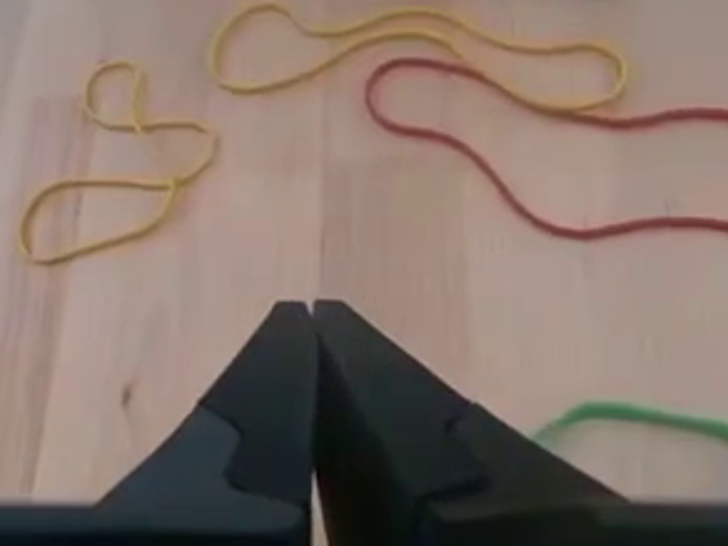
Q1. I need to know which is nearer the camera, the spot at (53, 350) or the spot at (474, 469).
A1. Of the spot at (53, 350) and the spot at (474, 469), the lower depth value goes to the spot at (474, 469).

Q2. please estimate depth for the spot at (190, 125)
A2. Looking through the camera, the spot at (190, 125) is about 299 millimeters away.

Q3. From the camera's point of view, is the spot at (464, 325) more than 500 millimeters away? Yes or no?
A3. no

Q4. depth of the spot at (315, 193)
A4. The spot at (315, 193) has a depth from the camera of 279 millimeters.

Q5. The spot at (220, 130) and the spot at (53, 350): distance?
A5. As the crow flies, the spot at (220, 130) to the spot at (53, 350) is 100 millimeters.

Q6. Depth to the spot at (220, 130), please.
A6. The camera sees the spot at (220, 130) at a depth of 296 millimeters.

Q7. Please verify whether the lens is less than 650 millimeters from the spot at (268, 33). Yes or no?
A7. yes

